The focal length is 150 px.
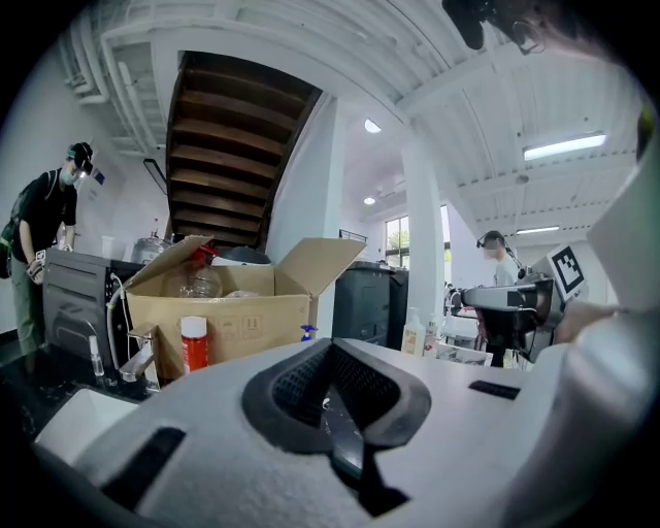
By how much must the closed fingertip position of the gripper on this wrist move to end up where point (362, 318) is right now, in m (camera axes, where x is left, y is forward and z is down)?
(-0.215, 0.899, 0.326)

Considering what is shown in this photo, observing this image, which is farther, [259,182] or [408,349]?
[259,182]

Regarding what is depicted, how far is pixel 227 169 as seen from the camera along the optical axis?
1349 mm

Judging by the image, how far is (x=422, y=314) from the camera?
108.3 cm

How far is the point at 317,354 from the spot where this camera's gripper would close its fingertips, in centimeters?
2.8

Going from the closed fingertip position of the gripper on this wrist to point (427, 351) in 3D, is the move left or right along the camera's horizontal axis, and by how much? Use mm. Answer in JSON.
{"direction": "right", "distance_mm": 565}

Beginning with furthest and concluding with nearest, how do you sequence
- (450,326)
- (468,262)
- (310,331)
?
(468,262) > (450,326) > (310,331)

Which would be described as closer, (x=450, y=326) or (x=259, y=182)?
(x=450, y=326)

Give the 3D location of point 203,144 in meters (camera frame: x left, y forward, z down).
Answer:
(1.286, 1.094, -1.204)

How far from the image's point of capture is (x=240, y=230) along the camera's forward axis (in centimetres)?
201.4

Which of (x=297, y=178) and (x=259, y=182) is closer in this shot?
(x=297, y=178)

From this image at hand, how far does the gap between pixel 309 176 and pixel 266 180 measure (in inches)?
32.17

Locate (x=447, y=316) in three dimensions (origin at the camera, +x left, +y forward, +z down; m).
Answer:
(-1.395, 1.539, 0.640)

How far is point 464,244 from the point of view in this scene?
4.118 metres

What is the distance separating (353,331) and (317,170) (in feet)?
3.720

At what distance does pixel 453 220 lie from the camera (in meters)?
4.473

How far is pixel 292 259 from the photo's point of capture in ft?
2.712

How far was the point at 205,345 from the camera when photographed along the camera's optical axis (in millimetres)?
273

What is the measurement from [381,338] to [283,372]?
4.023 ft

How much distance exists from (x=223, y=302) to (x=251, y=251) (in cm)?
104.4

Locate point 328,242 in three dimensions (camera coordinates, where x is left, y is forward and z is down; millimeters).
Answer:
(5, 706, -90)

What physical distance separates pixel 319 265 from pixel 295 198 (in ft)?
3.290

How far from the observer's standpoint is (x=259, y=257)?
1.294 metres

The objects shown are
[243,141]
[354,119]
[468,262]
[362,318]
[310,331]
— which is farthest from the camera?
[468,262]

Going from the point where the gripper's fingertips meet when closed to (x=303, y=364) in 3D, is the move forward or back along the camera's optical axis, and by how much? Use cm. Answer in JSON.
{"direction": "back", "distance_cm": 3.4}

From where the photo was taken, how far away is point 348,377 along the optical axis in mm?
80

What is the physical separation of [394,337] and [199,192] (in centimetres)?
266.4
